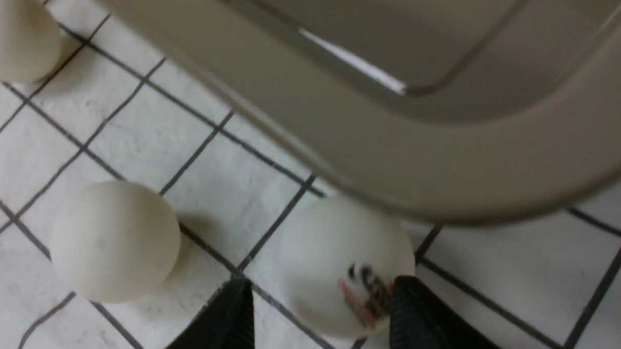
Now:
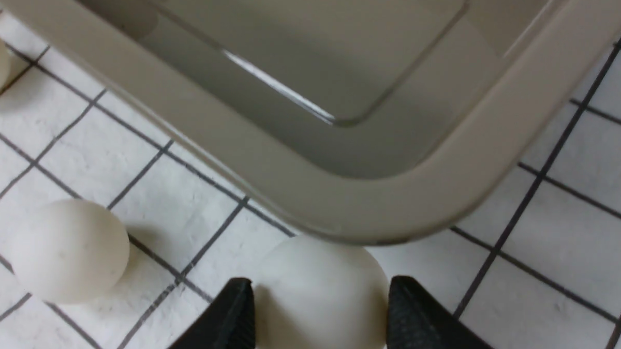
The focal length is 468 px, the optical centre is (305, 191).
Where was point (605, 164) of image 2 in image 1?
out of view
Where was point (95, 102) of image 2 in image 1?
[147, 79]
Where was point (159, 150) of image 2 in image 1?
[214, 128]
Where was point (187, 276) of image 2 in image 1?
[244, 271]
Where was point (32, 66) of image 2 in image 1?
[85, 45]
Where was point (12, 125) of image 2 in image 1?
[62, 109]
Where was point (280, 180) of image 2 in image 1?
[365, 123]
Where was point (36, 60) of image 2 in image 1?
[89, 39]
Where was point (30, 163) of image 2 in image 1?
[79, 148]
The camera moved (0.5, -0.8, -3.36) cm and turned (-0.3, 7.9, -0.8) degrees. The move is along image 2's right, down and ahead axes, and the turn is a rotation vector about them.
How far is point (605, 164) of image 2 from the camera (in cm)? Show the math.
Match in image 1: out of view, so can't triangulate
Estimated depth ~ 19.4 cm
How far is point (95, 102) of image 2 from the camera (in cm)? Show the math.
Match in image 1: (147, 79)
Lens distortion: small
Without the rotation = (147, 79) rotated by (0.3, -7.9, 0.8) degrees = (73, 67)
Parallax in y = 67 - 102 = -35 px
Pixels from centre = 67 - 191 = -124 px
Depth = (focal length * move down - pixels from centre * move ahead) / parallax = (468 * (-0.8) - (-124) * (-3.36)) / (-35) = (-374.4 - 416.64) / (-35) = -791.04 / (-35) = 22.6 cm
